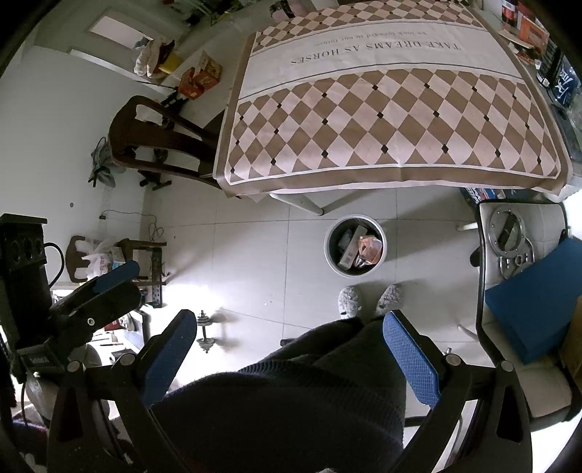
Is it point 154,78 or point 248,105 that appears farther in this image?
point 154,78

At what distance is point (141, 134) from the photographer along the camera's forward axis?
0.76m

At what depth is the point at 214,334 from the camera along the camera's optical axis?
143.9 cm

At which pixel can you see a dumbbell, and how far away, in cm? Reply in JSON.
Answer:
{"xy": [205, 342], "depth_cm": 137.0}

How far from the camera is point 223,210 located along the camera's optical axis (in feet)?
4.79

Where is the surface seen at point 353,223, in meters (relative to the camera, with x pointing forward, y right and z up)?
(0.888, 0.260, 0.097)

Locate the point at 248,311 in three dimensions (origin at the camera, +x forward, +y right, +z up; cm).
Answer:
(131.8, -25.3, -39.0)

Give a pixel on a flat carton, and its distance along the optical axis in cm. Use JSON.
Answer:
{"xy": [351, 247], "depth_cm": 86.2}

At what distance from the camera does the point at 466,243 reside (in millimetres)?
809

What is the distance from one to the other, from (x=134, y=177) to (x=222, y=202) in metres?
1.20

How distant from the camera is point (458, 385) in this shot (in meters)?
0.05

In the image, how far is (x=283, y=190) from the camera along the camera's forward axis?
20.89 inches

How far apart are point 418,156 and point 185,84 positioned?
2.25 metres

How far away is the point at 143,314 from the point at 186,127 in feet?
6.33

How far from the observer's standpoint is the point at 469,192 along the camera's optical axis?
2.365 ft

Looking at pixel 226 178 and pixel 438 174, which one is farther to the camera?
pixel 226 178

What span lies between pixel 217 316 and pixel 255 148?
125.2cm

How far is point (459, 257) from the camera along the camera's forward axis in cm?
82.3

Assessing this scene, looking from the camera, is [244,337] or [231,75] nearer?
[244,337]
